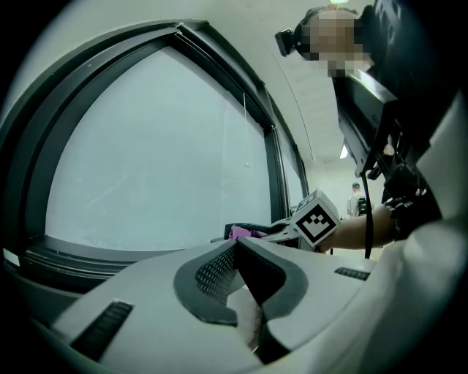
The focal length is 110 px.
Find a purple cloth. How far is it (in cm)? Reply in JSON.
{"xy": [236, 231], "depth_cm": 25.4}
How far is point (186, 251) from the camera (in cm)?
7.8
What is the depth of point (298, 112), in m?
1.407
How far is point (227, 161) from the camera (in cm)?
39.0
